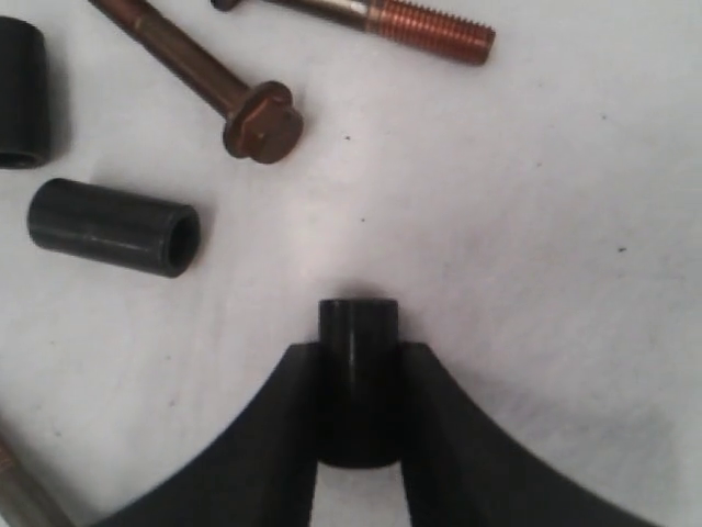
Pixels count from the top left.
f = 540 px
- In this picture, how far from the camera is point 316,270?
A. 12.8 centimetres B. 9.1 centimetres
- A
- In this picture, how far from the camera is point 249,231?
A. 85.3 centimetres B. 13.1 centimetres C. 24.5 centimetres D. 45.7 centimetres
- B
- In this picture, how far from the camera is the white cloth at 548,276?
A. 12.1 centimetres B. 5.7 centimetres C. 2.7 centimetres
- A
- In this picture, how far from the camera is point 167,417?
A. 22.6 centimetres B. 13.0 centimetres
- B
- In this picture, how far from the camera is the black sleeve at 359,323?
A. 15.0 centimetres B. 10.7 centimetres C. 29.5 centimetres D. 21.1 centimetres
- B
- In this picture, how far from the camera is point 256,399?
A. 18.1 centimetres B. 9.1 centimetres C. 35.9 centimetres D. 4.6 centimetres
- B
